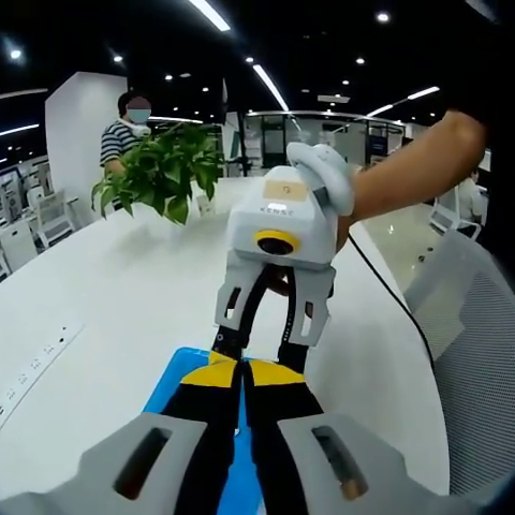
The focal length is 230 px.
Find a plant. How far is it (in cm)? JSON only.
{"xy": [179, 156], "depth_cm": 51.0}
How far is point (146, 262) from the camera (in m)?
0.540
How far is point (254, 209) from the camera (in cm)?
12.4
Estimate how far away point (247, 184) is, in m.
1.418
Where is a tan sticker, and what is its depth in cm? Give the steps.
Pixel: (280, 190)
Edges: (265, 189), (307, 192)
Span in the image = sqrt((307 - 265)^2 + (192 - 189)^2) = 42 px
Physical span: about 2.4 cm
Depth = focal length * physical span / span in the image = 230 * 2.4 / 42 = 13.1 cm
